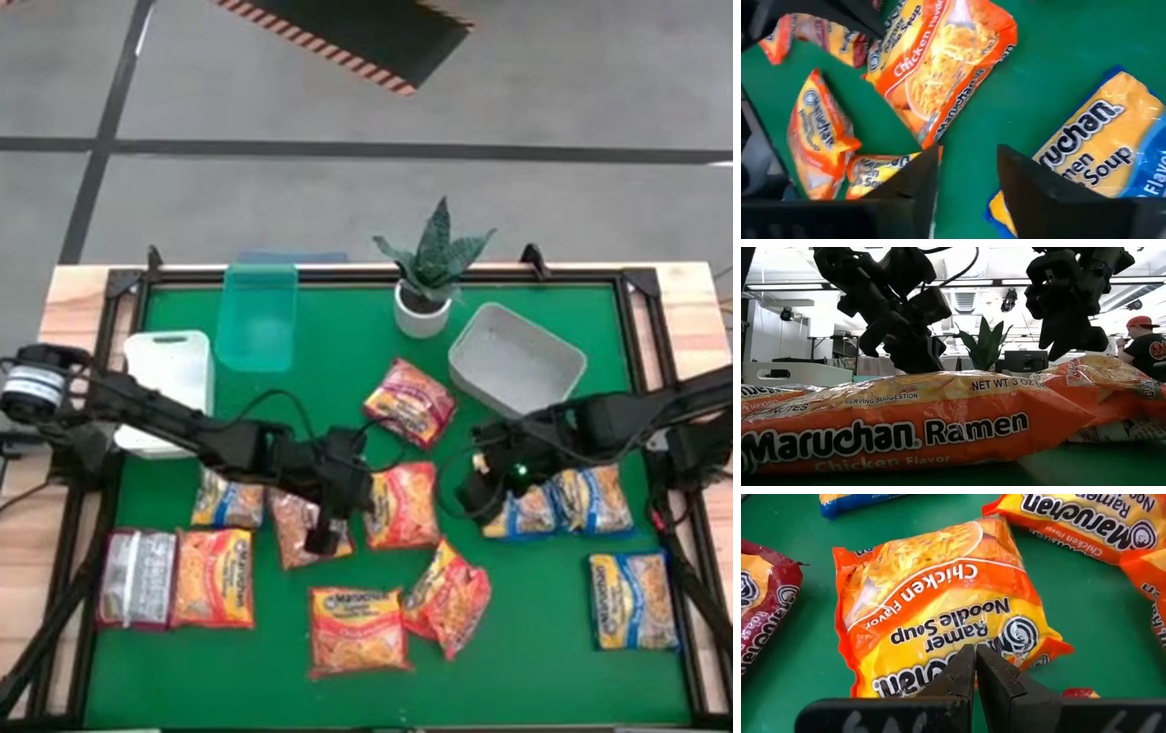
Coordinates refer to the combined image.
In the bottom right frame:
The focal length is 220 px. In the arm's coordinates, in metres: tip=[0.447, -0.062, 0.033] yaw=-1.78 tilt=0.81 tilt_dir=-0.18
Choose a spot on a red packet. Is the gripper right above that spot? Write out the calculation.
Red packet: at (760, 607)
Where the gripper would land: (973, 667)
Error right in the image ~ -0.134 m
Error up in the image ~ 0.034 m
Image right, in the arm's axes = (cos(yaw), sin(yaw)) = (cos(-1.78), sin(-1.78)) = (-0.208, -0.978)
Image up, in the arm's axes = (-sin(yaw), cos(yaw)) = (0.978, -0.208)
Move = error right * image right + error up * image up = -0.134 * (-0.208, -0.978) + 0.034 * (0.978, -0.208) = (0.061, 0.124) m
New position = tip + move = (0.447, -0.062) + (0.061, 0.124) = (0.508, 0.062) m
Length of the move = sqrt(0.061**2 + 0.124**2) = 0.138 m
Lined up (within 0.02 m)? 0.138 >= 0.02, so no
